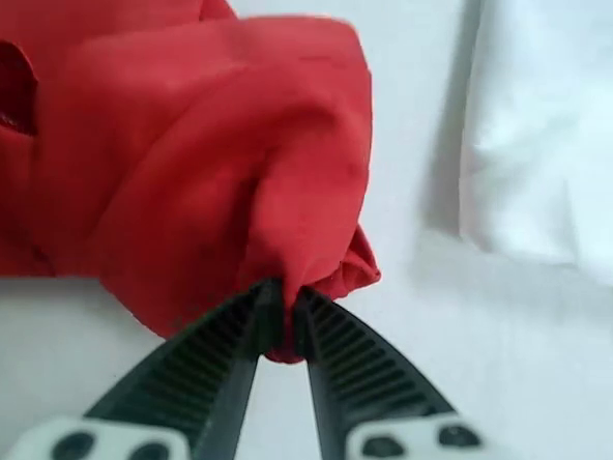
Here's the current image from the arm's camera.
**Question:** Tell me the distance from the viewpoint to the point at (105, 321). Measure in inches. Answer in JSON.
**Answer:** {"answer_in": 7.3}

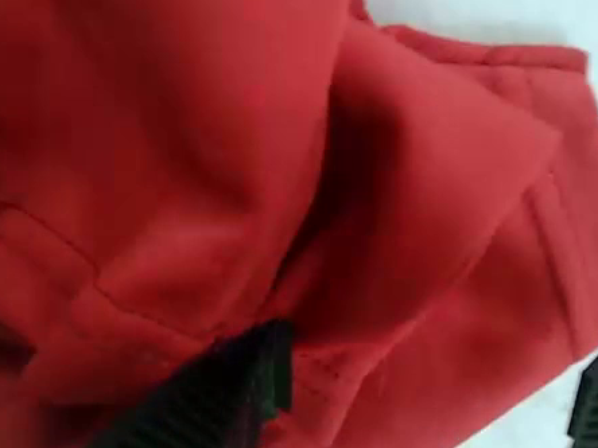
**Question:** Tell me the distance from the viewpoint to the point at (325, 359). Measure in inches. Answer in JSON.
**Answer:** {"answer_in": 5.2}

